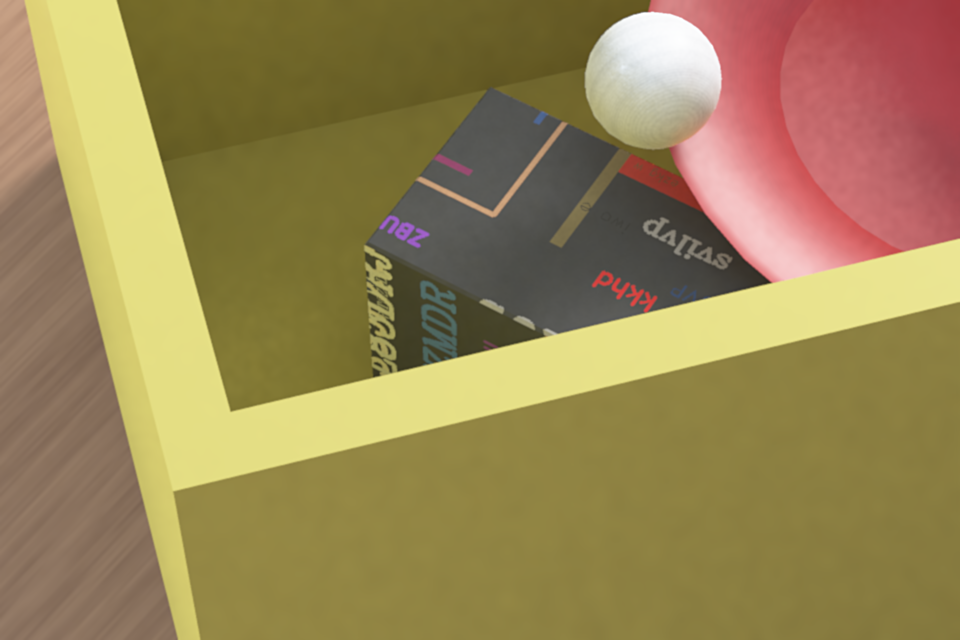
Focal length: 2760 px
Does the spot at (105, 557) fall at a range of less than 1700 millimetres from the camera? Write 1 for yes and 0 for no.
1
Of the spot at (826, 234) and the spot at (577, 43), which one is farther from the camera?
The spot at (577, 43).
Would you say the spot at (372, 373) is behind the ball at (653, 80), depth-wise, from the camera's view? Write 1 for yes and 0 for no.
1
From the camera, how far is the spot at (947, 103)?
716 millimetres.
Which is nearest the camera out of the spot at (429, 243) and the spot at (406, 630)?
The spot at (406, 630).
How far is the ball at (653, 80) away from the spot at (577, 43)?
161 millimetres.
